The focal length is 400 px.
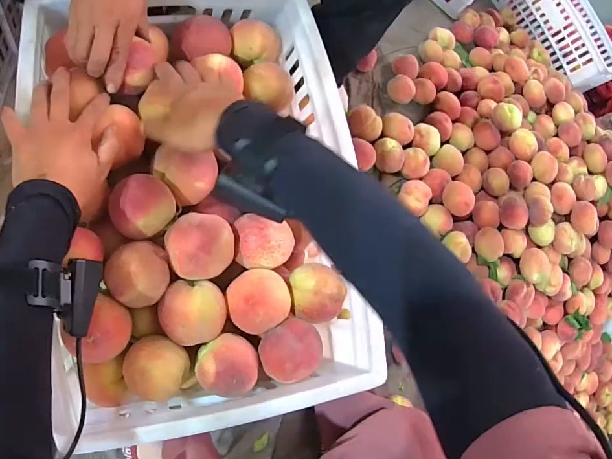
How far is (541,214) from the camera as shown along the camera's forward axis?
2.416ft

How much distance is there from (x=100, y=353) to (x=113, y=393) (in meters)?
0.06

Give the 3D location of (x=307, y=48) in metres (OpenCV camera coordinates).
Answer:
(0.013, -0.225, 0.462)

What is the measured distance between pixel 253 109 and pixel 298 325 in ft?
0.77

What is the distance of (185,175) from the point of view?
0.39 m

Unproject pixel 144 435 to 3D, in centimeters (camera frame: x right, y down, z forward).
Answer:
(-13.9, 18.7, 30.2)

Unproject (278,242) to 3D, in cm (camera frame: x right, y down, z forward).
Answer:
(-2.9, 1.4, 41.8)

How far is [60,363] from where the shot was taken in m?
0.30

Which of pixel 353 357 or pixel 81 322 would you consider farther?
pixel 353 357

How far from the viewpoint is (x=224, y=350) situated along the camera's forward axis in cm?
38.3

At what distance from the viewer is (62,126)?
30.8 centimetres

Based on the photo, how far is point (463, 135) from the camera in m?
0.85

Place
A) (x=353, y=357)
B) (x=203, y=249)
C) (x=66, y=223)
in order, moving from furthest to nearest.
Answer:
(x=353, y=357) → (x=203, y=249) → (x=66, y=223)

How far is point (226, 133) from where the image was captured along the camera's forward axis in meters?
0.30

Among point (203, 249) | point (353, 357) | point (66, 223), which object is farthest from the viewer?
point (353, 357)

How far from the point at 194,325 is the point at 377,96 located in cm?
68.7

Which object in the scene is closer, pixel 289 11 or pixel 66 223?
pixel 66 223

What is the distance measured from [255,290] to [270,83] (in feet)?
0.84

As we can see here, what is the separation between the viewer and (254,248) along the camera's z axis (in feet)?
1.36

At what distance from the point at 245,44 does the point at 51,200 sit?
33.1 centimetres

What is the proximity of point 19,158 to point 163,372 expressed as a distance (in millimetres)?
249

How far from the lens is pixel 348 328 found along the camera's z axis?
0.48 metres
